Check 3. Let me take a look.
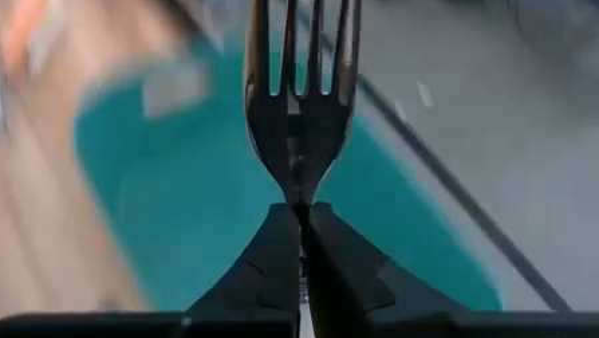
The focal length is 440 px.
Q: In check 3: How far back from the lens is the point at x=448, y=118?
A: Somewhere near 1834 millimetres.
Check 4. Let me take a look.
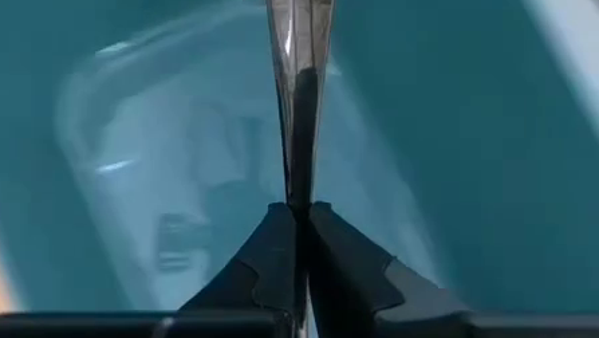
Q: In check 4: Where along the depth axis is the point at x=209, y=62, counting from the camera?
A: I'd estimate 230 millimetres.
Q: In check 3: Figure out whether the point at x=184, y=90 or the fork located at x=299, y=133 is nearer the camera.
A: The fork located at x=299, y=133, I think.
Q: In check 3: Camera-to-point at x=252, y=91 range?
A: Roughly 98 millimetres from the viewpoint.
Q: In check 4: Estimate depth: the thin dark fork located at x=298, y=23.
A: 93 millimetres.
